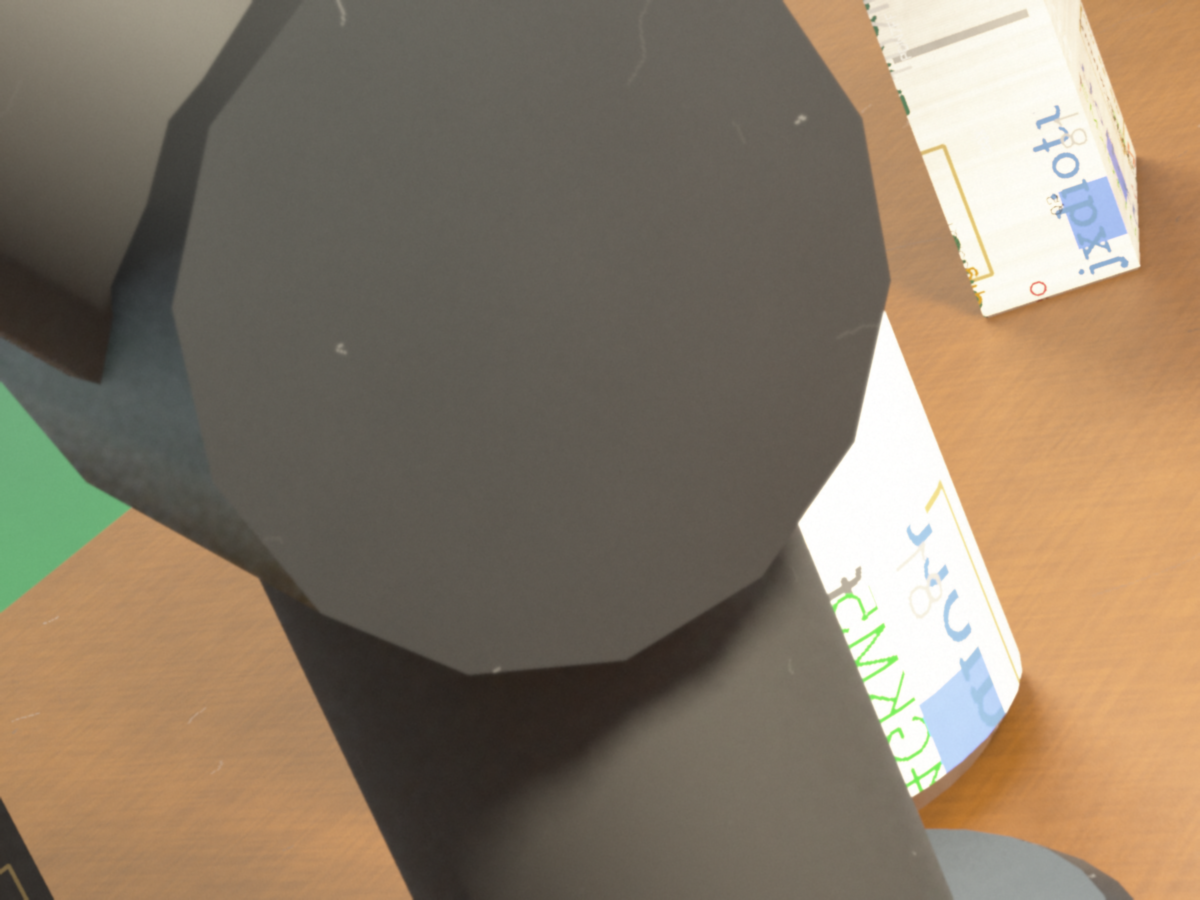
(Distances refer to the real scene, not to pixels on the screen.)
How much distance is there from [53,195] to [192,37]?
0.071ft

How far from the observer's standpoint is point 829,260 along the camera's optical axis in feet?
1.102

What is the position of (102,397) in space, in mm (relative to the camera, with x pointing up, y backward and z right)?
(6, -341, -55)

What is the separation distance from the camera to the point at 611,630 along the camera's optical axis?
33.1cm

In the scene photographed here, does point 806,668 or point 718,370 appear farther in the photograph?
point 806,668

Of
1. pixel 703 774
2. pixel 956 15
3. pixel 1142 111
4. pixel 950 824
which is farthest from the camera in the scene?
pixel 1142 111

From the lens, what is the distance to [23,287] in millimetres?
326

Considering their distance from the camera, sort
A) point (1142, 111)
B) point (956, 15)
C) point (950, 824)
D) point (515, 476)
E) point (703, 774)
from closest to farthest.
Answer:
point (515, 476)
point (703, 774)
point (950, 824)
point (956, 15)
point (1142, 111)

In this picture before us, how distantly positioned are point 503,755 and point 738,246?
0.065m

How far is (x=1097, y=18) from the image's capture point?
36.17 inches

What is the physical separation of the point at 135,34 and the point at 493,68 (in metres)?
0.036

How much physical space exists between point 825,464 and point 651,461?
0.070 ft

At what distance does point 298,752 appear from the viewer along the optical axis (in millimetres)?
644

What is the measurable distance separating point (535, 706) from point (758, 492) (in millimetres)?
36

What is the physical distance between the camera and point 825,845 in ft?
1.192

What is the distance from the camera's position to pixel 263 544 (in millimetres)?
313

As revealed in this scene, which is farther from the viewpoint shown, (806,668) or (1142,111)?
(1142,111)

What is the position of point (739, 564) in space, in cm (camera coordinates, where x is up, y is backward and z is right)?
(-1.2, -33.6, 1.5)

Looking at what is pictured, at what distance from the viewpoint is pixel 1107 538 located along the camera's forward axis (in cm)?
58.3

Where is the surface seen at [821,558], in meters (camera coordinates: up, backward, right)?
(-0.017, -0.493, 0.035)

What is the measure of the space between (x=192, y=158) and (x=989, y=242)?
0.424 metres

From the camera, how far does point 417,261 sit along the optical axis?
31.6 cm

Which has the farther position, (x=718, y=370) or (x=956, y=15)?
(x=956, y=15)
